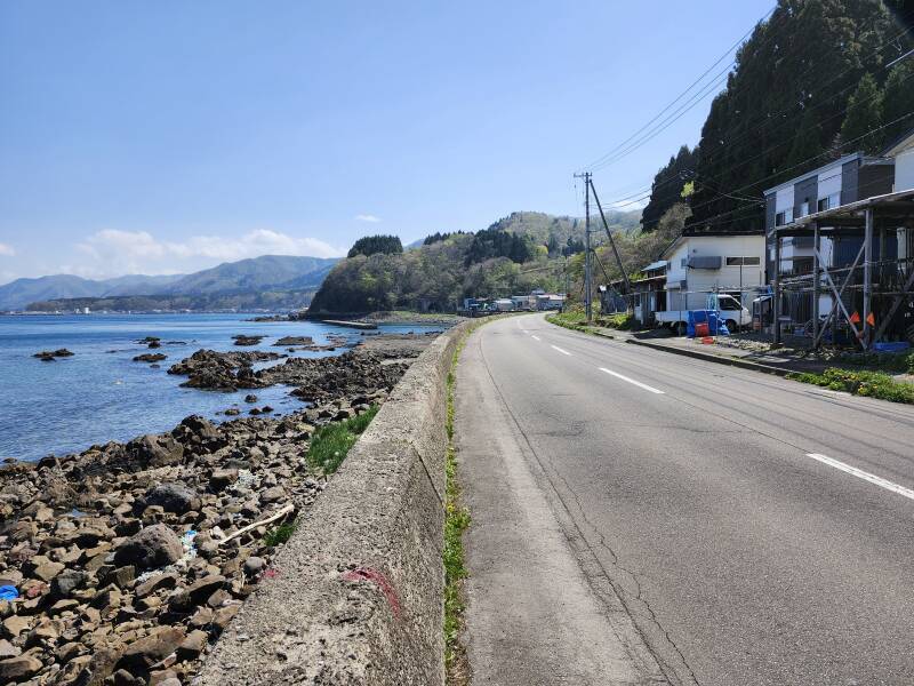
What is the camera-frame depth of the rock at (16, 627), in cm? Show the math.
Edge pixels: (0, 632), (29, 619)
True size across the line of sight: about 28.2 cm
Apparent size = sqrt((29 - 0)^2 + (632 - 619)^2) = 32 px
Focal length: about 600 px
Distance = focal length * true size / apparent size = 600 * 28.2 / 32 = 528.8 cm
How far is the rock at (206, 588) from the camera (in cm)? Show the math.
Edge pixels: (190, 601), (223, 576)
True size across the line of sight: about 33.6 cm
Apparent size = sqrt((223 - 190)^2 + (601 - 576)^2) = 41 px
Distance = focal length * true size / apparent size = 600 * 33.6 / 41 = 491.7 cm
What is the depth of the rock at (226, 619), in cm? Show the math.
Edge pixels: (237, 604), (215, 631)
True size across the line of sight: about 24.9 cm
Apparent size = sqrt((237 - 215)^2 + (631 - 604)^2) = 35 px
Distance = focal length * true size / apparent size = 600 * 24.9 / 35 = 426.9 cm
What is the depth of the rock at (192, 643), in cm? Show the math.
Edge pixels: (201, 630), (183, 660)
True size across the line of sight: about 22.4 cm
Apparent size = sqrt((201 - 183)^2 + (660 - 630)^2) = 35 px
Distance = focal length * true size / apparent size = 600 * 22.4 / 35 = 384.0 cm
